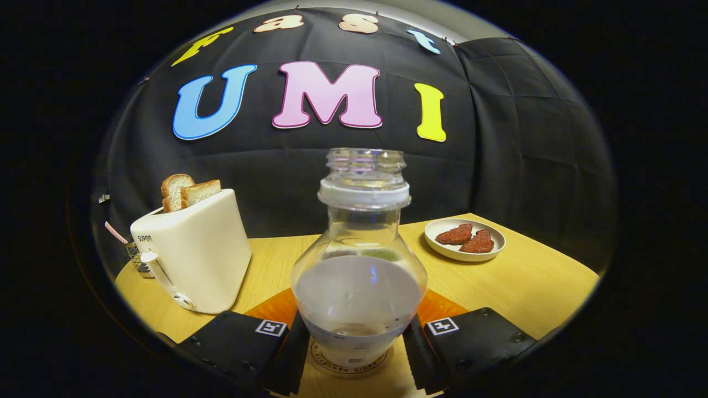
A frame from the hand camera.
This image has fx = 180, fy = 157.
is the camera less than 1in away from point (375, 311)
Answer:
No
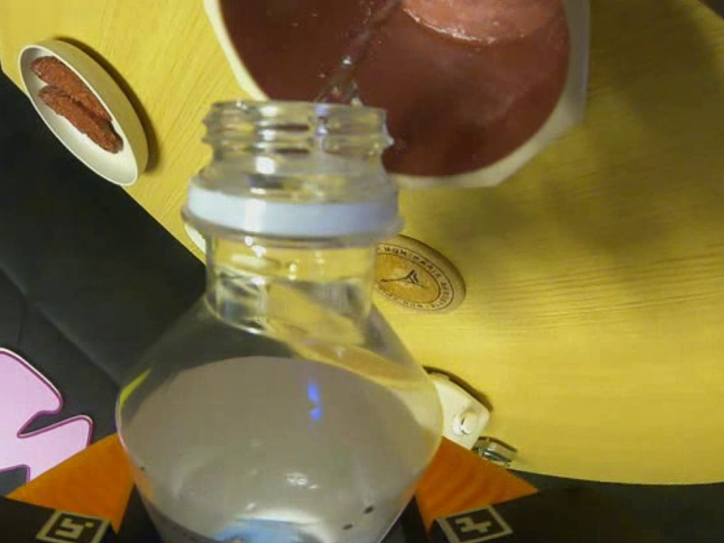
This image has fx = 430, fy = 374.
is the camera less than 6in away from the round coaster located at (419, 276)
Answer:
No
